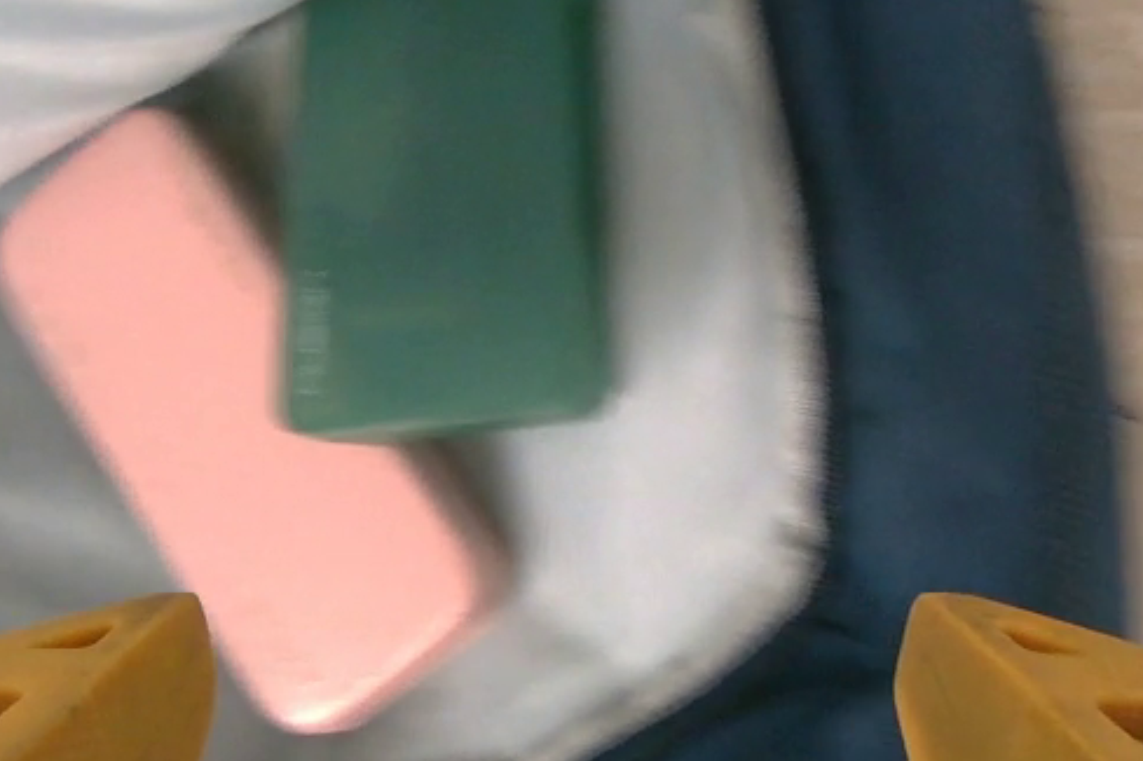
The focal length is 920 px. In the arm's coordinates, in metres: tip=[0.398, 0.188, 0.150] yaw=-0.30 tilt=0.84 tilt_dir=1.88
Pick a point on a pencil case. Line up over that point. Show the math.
Pencil case: pixel (226, 478)
Where the gripper would land: (867, 573)
Error right in the image ≈ -0.139 m
Error up in the image ≈ 0.020 m
Image right, in the arm's axes = (cos(yaw), sin(yaw)) = (cos(-0.30), sin(-0.30)) = (0.955, -0.296)
Image up, in the arm's axes = (-sin(yaw), cos(yaw)) = (0.296, 0.955)
Move = error right × image right + error up × image up = -0.139 × (0.955, -0.296) + 0.020 × (0.296, 0.955) = (-0.127, 0.060) m
Goal = tip + move = (0.398, 0.188) + (-0.127, 0.060) = (0.271, 0.248) m
Distance to move = √((-0.127)² + 0.060²) = 0.140 m
Lined up to begin with (within 0.02 m)? 0.140 ≥ 0.02, so no
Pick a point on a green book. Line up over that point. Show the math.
Green book: pixel (448, 197)
Where the gripper would land: (867, 573)
Error right in the image ≈ -0.067 m
Error up in the image ≈ 0.078 m
Image right, in the arm's axes = (cos(yaw), sin(yaw)) = (cos(-0.30), sin(-0.30)) = (0.955, -0.296)
Image up, in the arm's axes = (-sin(yaw), cos(yaw)) = (0.296, 0.955)
Move = error right × image right + error up × image up = -0.067 × (0.955, -0.296) + 0.078 × (0.296, 0.955) = (-0.041, 0.094) m
Goal = tip + move = (0.398, 0.188) + (-0.041, 0.094) = (0.357, 0.282) m
Distance to move = √((-0.041)² + 0.094²) = 0.103 m
Lined up to begin with (within 0.02 m)? 0.103 ≥ 0.02, so no
